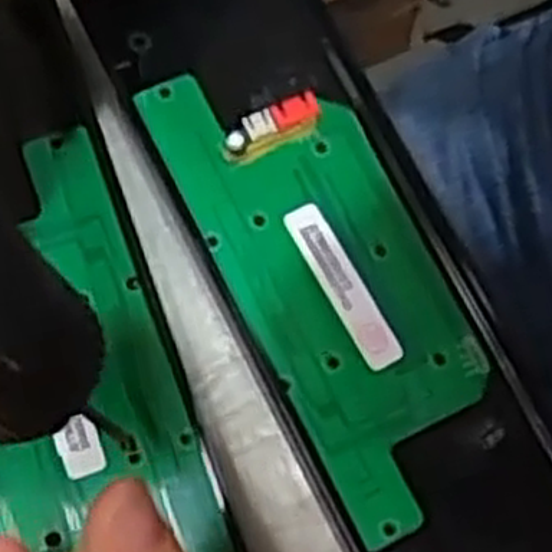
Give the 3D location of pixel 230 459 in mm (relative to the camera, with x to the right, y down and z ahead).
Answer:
(-12, 49, 289)

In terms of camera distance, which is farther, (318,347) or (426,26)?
(426,26)

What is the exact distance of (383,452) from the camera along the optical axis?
0.278 meters

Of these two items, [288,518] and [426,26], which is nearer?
[288,518]

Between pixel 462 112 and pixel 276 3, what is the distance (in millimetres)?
212

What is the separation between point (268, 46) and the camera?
31.7 centimetres

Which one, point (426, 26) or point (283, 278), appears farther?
point (426, 26)

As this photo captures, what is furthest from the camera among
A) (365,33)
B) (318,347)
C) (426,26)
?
(426,26)

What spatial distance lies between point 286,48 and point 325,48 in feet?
0.038

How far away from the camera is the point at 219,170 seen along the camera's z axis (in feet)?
0.980

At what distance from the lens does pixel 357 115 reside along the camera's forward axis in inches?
12.19

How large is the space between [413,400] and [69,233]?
4.03 inches

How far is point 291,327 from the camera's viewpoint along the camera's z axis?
0.287 meters

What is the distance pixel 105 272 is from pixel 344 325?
65 millimetres

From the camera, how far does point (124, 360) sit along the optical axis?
28.6 cm

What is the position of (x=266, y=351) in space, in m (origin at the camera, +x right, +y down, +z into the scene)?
(-0.002, 0.020, 0.285)

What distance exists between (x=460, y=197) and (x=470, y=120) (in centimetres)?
3.7

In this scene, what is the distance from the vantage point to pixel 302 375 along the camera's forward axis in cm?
28.3

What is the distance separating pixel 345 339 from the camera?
0.286 meters

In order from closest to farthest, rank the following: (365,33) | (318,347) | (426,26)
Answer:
1. (318,347)
2. (365,33)
3. (426,26)

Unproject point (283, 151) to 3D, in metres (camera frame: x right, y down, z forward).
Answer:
(0.002, -0.034, 0.301)

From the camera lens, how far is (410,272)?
0.966ft
